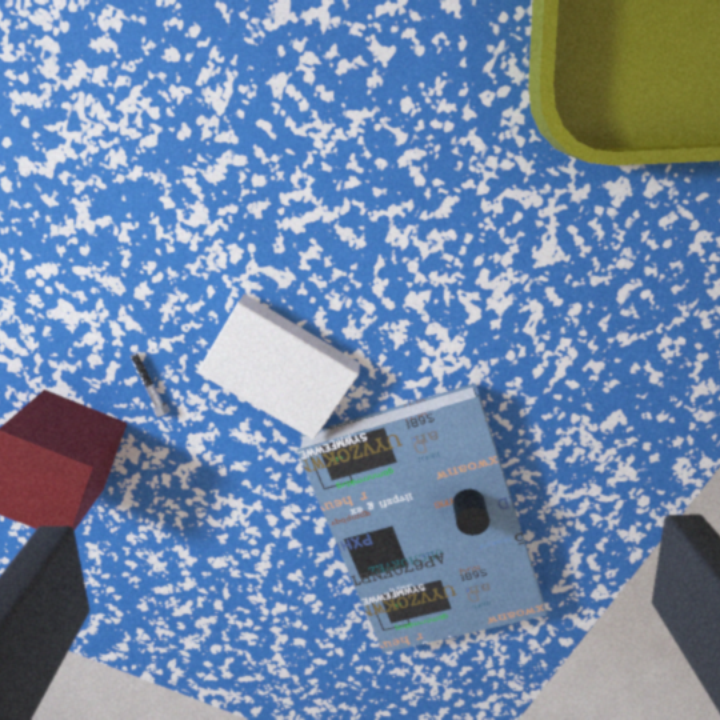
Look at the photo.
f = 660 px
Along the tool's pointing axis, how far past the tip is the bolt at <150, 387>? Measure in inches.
about 12.0in
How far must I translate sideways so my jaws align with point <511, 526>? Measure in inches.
right: 4.1in
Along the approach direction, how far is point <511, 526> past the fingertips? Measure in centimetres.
about 28.5cm
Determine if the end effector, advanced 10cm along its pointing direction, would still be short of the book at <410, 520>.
yes
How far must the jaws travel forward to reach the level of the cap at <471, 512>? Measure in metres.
about 0.264m
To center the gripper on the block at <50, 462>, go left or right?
left
